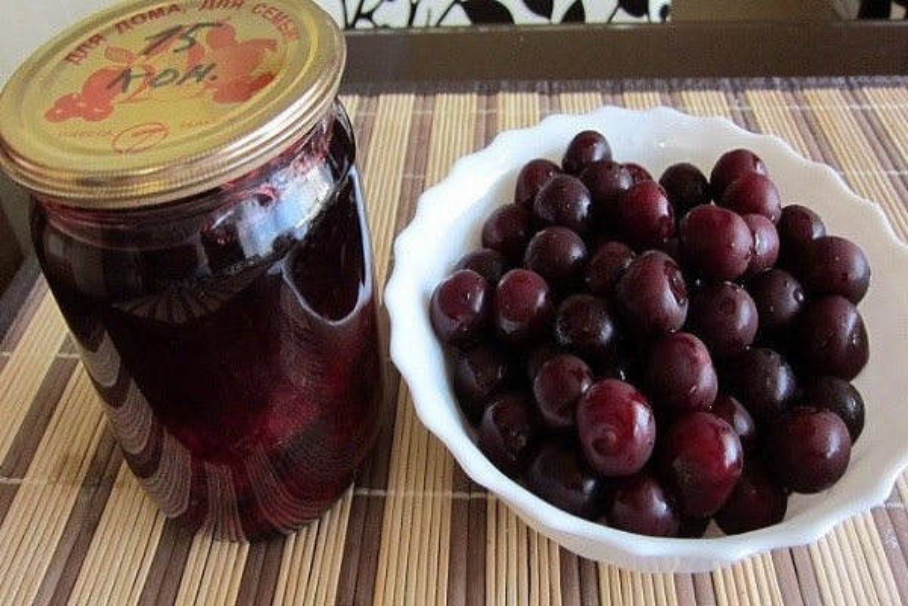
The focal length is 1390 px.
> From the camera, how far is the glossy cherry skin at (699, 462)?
0.363 meters
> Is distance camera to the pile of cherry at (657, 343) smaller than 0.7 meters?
yes
